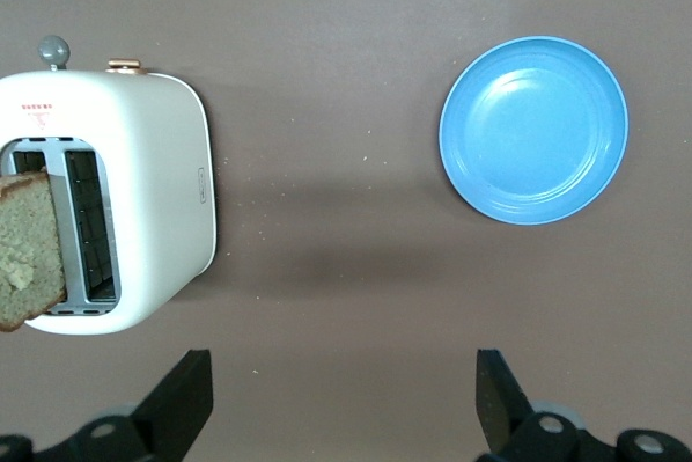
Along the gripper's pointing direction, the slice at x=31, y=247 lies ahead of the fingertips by 17.7 centimeters.
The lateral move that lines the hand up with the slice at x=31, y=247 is 25.2 centimeters to the left.
